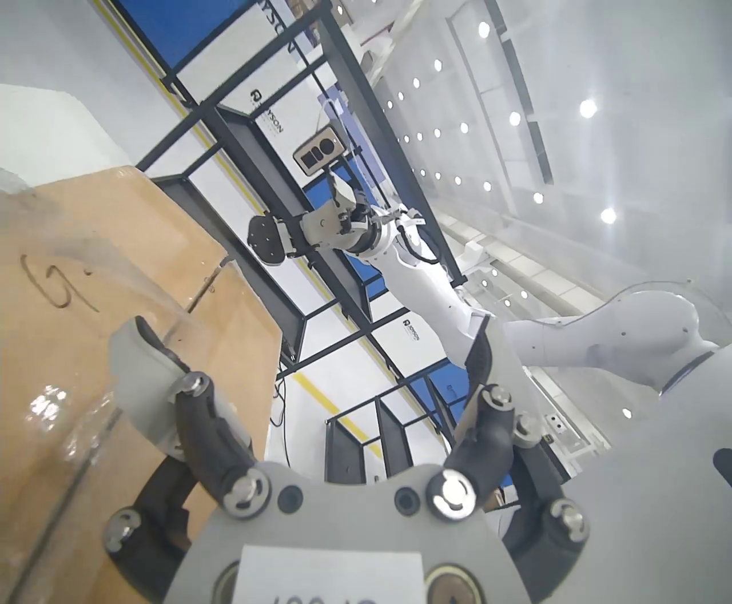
Can you tell how far the point at <123, 122> is from the camera? Round it.
Answer:
The point at <123, 122> is at a depth of 1.5m.
Which one is more in the foreground, the point at <132, 442> or the point at <640, 214>?
Answer:
Of the point at <132, 442> and the point at <640, 214>, the shallower in depth is the point at <132, 442>.
i need the depth for the point at <409, 229>
Round it.
Answer:
From the lens, the point at <409, 229> is about 0.4m away.
What's the extra depth of the point at <464, 109> beyond the point at <501, 20>? Round it.
Answer:
Taking the point at <501, 20> as the reference, the point at <464, 109> is farther away by 1.1m.
Is the point at <152, 369> less than 0.19m away from where the picture was taken?
Answer:
yes
Length of the straight line joining the point at <132, 442> and the point at <501, 20>? Round it.
Answer:
The distance of the point at <132, 442> from the point at <501, 20> is about 5.6m.
I want to know how far the point at <152, 369> is from the point at <464, 109>. Round it.
Answer:
The distance separating the point at <152, 369> and the point at <464, 109> is roughly 6.0m.
